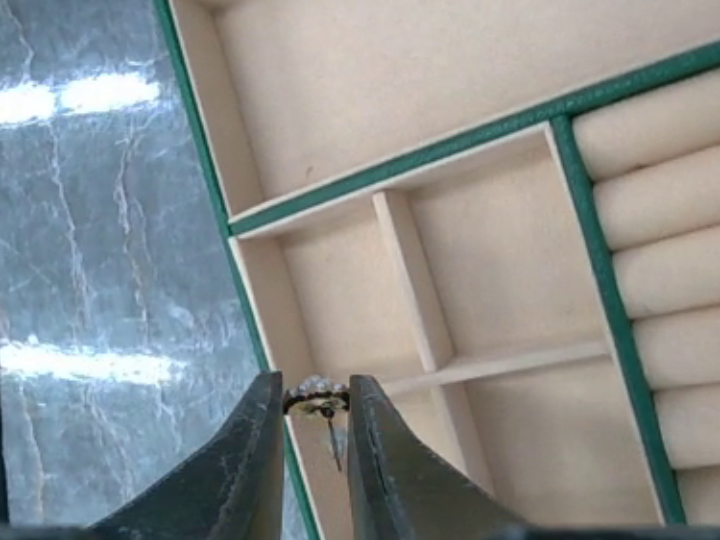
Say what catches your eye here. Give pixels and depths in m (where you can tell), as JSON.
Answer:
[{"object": "green tray", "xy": [486, 2], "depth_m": 0.177}, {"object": "tiny gold ring", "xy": [315, 391]}]

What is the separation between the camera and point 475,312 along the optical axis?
0.184 m

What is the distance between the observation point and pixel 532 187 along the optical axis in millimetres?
175

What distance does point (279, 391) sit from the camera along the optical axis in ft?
0.450

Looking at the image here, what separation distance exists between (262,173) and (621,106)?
0.095 m

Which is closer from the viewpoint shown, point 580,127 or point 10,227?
point 580,127

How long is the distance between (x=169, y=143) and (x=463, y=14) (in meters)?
0.096

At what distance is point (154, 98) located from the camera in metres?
0.226

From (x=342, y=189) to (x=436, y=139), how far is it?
0.025 metres

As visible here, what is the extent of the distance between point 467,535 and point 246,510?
0.083 feet

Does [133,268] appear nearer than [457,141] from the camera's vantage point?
No

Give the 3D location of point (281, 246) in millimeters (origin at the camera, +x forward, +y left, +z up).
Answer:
(204, 21, 6)

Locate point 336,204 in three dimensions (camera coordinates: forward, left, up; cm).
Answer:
(18.0, 0.6, 1.5)

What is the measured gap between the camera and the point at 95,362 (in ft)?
0.808

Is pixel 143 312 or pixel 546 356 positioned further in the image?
pixel 143 312

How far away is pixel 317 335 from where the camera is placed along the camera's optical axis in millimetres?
202

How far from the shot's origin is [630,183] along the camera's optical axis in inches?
6.10

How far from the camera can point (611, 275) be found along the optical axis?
0.509 ft
